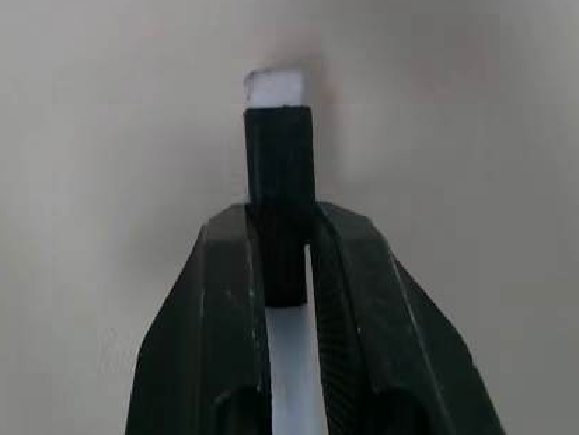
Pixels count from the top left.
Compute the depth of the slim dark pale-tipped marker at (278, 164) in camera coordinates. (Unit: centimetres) about 9.2 centimeters
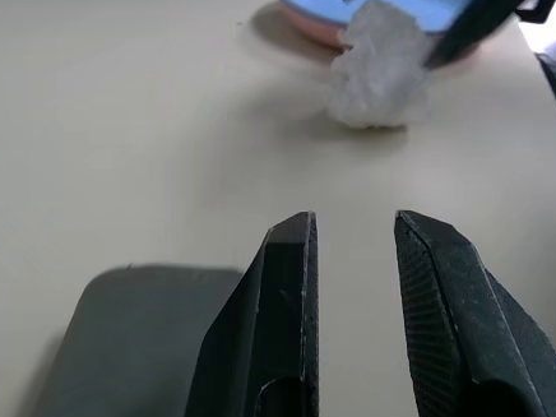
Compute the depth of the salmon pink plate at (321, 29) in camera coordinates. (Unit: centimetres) about 36.2 centimeters
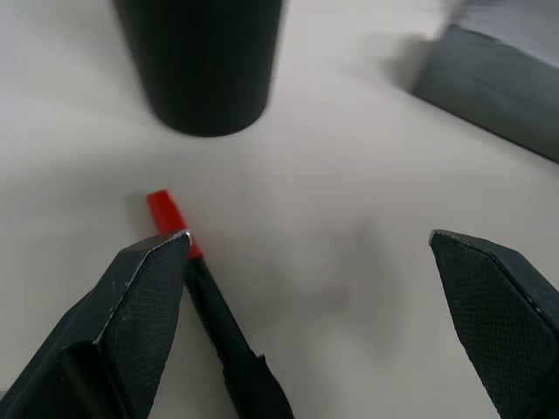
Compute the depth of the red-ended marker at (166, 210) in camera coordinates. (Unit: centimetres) about 13.0 centimeters
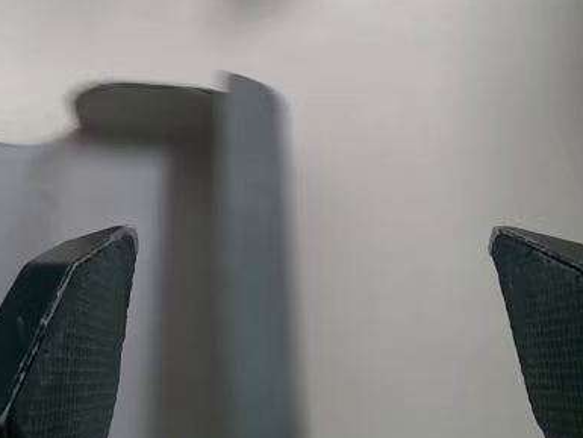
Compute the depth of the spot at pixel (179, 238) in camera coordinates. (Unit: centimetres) about 16.2 centimeters
